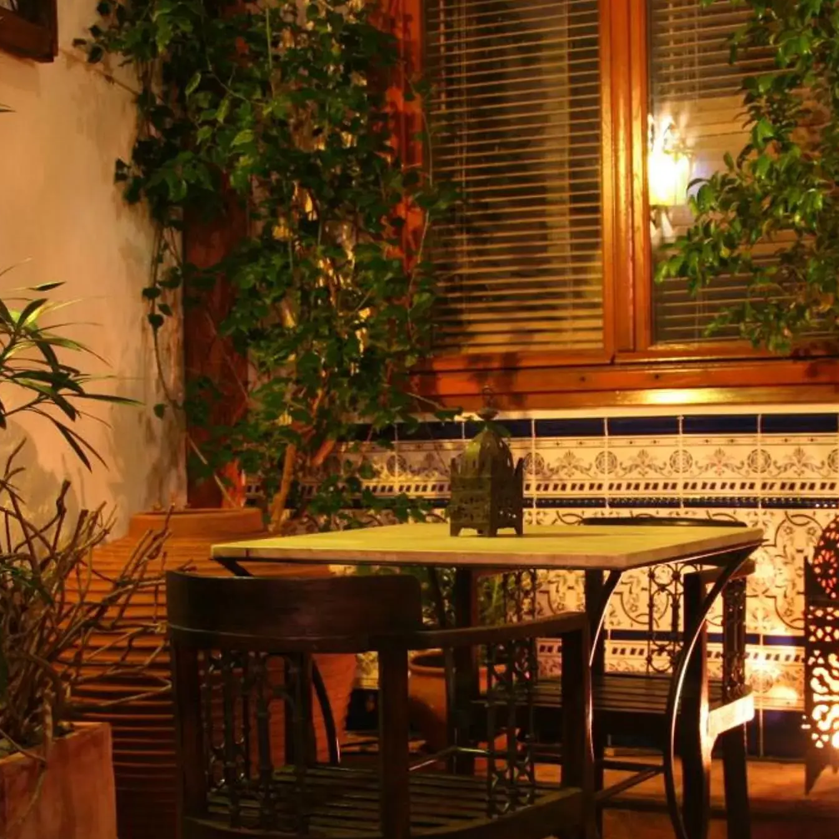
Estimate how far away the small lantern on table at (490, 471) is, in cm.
337.5
